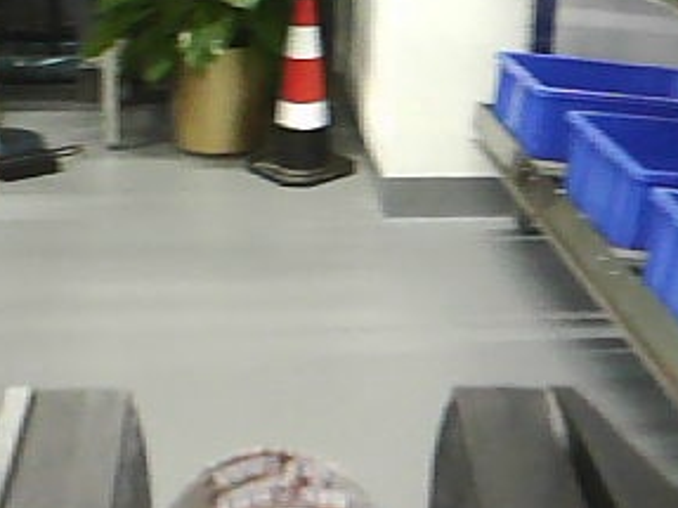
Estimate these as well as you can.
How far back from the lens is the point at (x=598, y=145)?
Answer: Around 7.3 ft
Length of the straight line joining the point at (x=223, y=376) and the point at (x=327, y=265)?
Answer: Around 1.8 ft
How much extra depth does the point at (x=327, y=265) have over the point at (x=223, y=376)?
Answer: Around 1.6 ft
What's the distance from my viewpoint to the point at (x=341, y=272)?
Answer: Around 9.2 ft
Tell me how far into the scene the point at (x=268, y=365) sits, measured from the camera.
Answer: Around 7.9 ft
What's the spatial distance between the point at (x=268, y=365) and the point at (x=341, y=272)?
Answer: Around 1.5 ft
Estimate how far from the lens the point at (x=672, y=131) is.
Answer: Around 7.8 ft
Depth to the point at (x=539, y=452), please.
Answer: Around 0.3 ft
